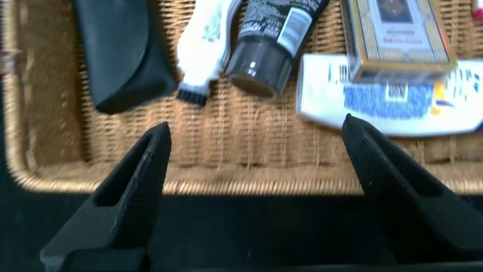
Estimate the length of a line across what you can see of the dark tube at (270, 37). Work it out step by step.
Physical span ≈ 5.0 cm
Endpoints: (242, 24), (299, 52)
Span in the image = √((299 − 242)² + (52 − 24)²) = 64 px
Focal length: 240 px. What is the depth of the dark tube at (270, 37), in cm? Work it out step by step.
Depth = focal length × physical span ÷ span in the image = 240 × 5.0 ÷ 64 = 18.8 cm
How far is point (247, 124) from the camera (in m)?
0.229
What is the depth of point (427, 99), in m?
0.178
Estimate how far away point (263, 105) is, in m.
0.227
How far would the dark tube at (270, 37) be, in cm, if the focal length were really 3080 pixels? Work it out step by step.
Depth = focal length × physical span ÷ span in the image = 3080 × 5.0 ÷ 64 = 240.6 cm
